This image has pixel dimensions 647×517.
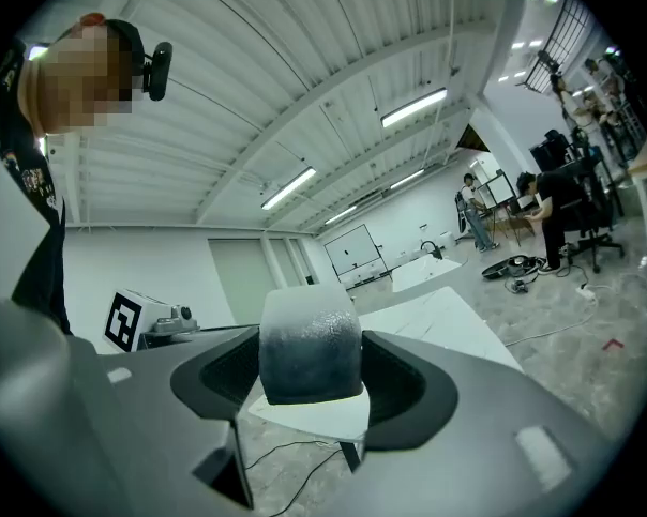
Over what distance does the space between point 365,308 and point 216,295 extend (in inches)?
119.20

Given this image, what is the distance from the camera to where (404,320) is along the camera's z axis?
0.641 meters

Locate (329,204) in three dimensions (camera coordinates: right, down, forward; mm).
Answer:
(193, -1675, 4881)

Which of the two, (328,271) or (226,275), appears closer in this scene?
(226,275)

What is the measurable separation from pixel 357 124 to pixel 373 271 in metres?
4.243

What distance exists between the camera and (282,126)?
147.7 cm

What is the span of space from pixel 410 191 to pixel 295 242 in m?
4.278

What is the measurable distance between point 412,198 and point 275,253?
15.788 ft

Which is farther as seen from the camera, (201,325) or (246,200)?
(246,200)

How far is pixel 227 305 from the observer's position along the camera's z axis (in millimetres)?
2614

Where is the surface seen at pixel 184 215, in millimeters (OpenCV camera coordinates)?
(-2417, -734, 2204)

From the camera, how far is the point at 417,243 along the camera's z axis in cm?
509.7

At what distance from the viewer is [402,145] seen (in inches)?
123.63

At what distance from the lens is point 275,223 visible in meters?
4.042

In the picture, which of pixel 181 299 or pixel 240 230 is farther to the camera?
pixel 240 230

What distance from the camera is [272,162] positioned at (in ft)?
7.341

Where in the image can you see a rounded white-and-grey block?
(307,353)

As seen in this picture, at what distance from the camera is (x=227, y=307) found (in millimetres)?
2598
